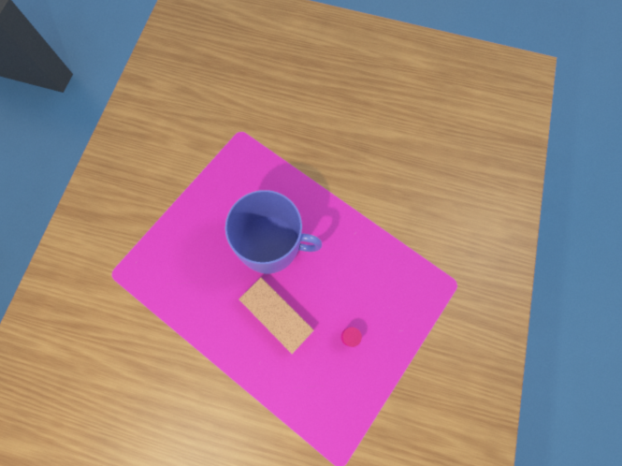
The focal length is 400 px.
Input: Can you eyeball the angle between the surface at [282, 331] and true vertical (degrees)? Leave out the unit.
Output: 90
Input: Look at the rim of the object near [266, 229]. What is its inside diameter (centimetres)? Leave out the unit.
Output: 9.0
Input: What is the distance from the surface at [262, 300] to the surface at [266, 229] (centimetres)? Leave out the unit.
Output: 10.6
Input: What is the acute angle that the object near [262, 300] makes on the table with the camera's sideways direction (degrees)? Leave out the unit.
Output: 44
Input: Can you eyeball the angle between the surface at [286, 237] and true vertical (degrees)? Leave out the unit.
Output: 90
